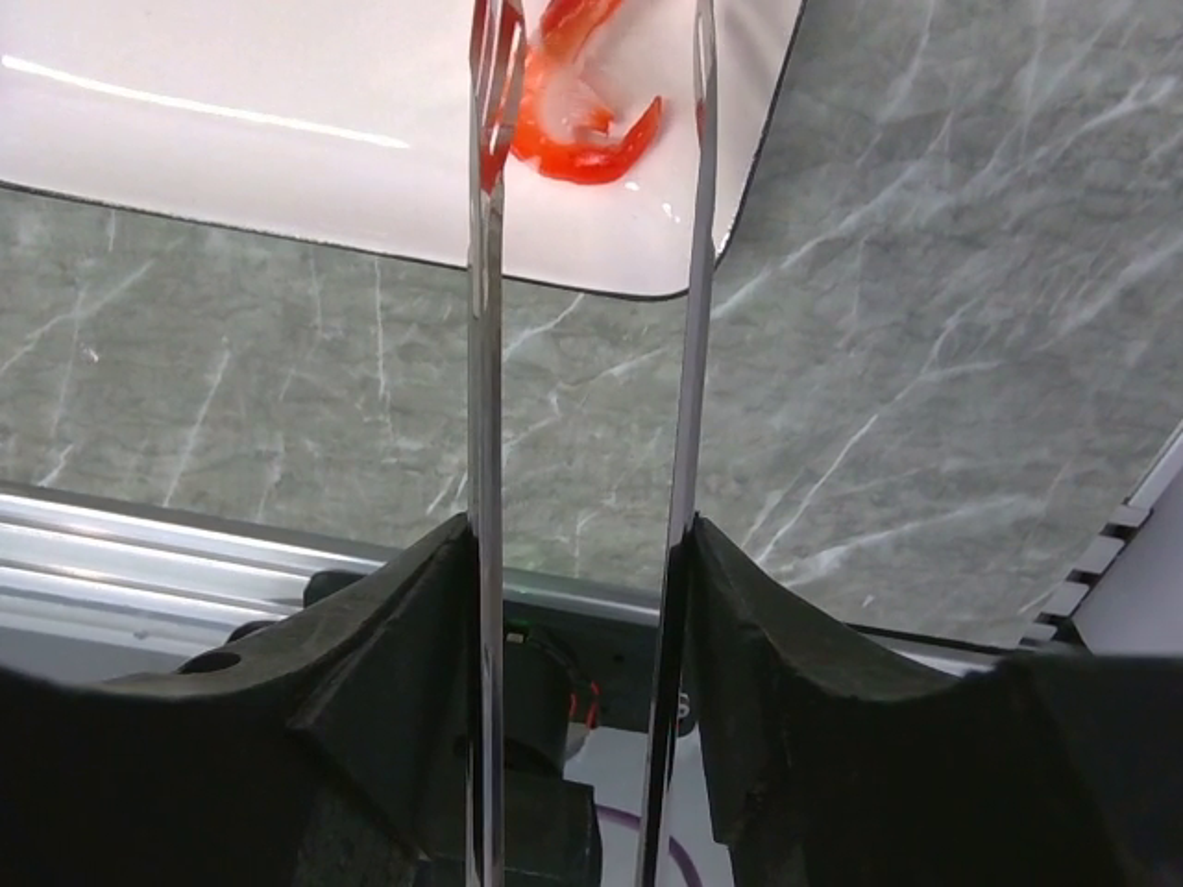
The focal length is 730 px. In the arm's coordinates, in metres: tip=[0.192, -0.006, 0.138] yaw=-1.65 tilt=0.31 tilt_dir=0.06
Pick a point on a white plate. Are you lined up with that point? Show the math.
White plate: at (298, 119)
Going straight down, the gripper lands at: (611, 292)
Gap right in the image ≈ -0.093 m
Gap up in the image ≈ 0.061 m
Image right, in the arm's axes = (cos(yaw), sin(yaw)) = (cos(-1.65), sin(-1.65)) = (-0.079, -0.997)
Image up, in the arm's axes = (-sin(yaw), cos(yaw)) = (0.997, -0.079)
Move = gap right × image right + gap up × image up = -0.093 × (-0.079, -0.997) + 0.061 × (0.997, -0.079) = (0.068, 0.088) m
New position = tip + move = (0.192, -0.006) + (0.068, 0.088) = (0.260, 0.082) m
Distance to move = √(0.068² + 0.088²) = 0.111 m
Lined up (within 0.02 m)? 0.111 ≥ 0.02, so no
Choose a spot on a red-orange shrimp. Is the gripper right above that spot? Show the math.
Red-orange shrimp: at (585, 156)
Going straight down, the gripper lands at: (611, 292)
Gap right in the image ≈ -0.006 m
Gap up in the image ≈ 0.051 m
Image right, in the arm's axes = (cos(yaw), sin(yaw)) = (cos(-1.65), sin(-1.65)) = (-0.079, -0.997)
Image up, in the arm's axes = (-sin(yaw), cos(yaw)) = (0.997, -0.079)
Move = gap right × image right + gap up × image up = -0.006 × (-0.079, -0.997) + 0.051 × (0.997, -0.079) = (0.051, 0.002) m
New position = tip + move = (0.192, -0.006) + (0.051, 0.002) = (0.243, -0.004) m
Distance to move = √(0.051² + 0.002²) = 0.051 m
Lined up (within 0.02 m)? 0.051 ≥ 0.02, so no
